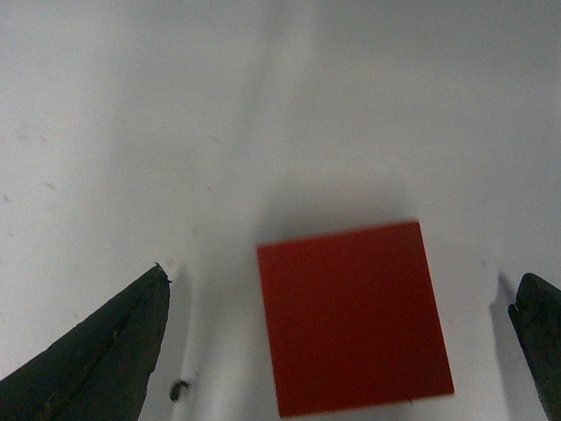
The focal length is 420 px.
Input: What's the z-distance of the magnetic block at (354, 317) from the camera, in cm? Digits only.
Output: 8.5
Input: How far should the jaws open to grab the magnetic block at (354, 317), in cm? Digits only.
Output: 3.5
